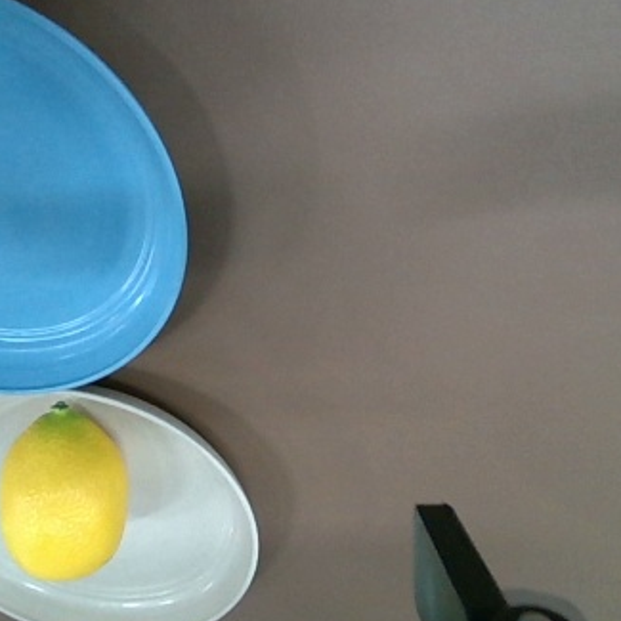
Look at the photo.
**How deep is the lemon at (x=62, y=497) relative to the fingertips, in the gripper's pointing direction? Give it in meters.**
0.181 m

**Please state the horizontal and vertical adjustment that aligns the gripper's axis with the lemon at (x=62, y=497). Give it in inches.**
3.0 in left / 3.2 in down

